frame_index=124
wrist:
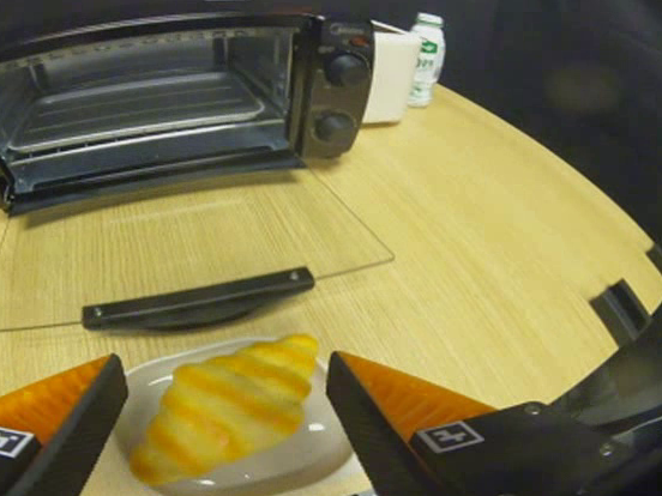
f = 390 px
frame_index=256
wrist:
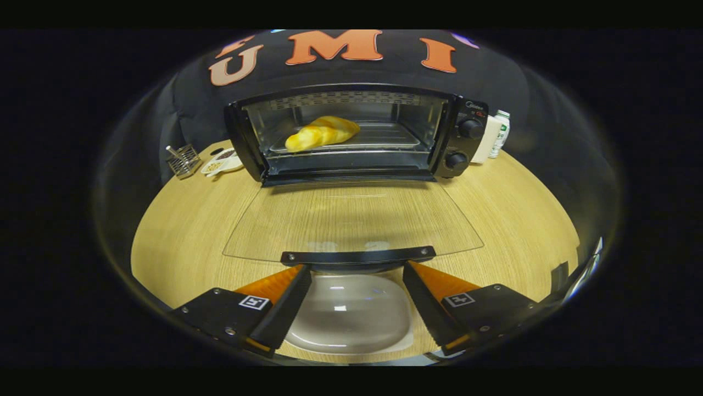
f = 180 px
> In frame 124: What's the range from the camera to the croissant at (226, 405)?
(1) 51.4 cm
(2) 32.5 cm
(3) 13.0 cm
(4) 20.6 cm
4
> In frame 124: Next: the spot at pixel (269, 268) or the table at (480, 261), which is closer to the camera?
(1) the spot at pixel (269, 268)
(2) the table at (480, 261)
1
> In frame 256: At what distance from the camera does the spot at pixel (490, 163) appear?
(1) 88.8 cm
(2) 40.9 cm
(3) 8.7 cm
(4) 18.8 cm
2
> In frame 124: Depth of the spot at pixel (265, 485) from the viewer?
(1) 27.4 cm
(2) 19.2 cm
2
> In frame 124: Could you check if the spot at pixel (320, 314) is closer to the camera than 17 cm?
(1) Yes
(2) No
2
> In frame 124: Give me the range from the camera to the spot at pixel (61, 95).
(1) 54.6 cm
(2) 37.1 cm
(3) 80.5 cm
2
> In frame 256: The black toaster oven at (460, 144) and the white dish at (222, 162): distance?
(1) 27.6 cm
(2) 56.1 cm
2
